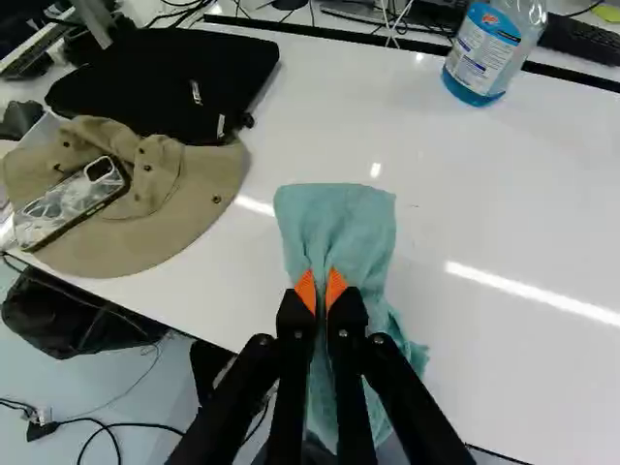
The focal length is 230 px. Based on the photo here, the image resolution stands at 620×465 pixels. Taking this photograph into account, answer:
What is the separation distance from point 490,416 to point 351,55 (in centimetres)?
58.9

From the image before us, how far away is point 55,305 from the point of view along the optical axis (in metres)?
0.648

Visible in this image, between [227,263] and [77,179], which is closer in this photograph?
[227,263]

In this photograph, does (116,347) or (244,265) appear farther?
(116,347)

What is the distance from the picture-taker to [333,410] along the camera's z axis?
14.1 centimetres

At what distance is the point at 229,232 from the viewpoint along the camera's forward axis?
304 millimetres

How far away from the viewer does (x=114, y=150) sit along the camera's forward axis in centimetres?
32.5

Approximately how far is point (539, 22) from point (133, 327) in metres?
1.170

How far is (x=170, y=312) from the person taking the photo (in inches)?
10.47

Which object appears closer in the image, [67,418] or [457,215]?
[457,215]

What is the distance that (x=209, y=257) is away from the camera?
29.2cm

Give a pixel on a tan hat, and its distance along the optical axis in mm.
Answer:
[195,199], 321 mm

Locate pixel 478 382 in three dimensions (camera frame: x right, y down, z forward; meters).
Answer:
(0.160, 0.141, 0.228)

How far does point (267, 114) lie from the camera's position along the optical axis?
391mm

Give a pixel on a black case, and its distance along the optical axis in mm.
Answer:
(165, 77), 362 mm

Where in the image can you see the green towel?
(340, 224)

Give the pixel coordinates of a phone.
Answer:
[72, 199]

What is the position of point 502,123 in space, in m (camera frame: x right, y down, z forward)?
(0.296, -0.190, 0.364)

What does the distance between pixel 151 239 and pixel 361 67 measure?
1.517 ft

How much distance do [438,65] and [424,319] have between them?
1.527 feet

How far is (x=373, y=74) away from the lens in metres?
0.423
